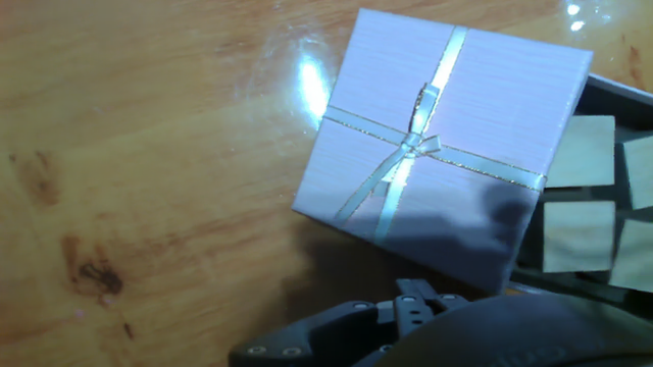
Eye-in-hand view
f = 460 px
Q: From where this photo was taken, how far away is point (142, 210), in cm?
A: The depth of point (142, 210) is 35.5 centimetres.
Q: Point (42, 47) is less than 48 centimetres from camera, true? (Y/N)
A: Y.
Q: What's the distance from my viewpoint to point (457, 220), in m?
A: The depth of point (457, 220) is 0.286 metres.
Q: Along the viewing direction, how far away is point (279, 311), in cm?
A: The estimated depth of point (279, 311) from the camera is 36.6 centimetres.
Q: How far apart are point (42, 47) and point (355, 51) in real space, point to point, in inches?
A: The Euclidean distance from point (42, 47) to point (355, 51) measures 9.2 inches.
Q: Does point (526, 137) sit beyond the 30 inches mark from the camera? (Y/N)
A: N.
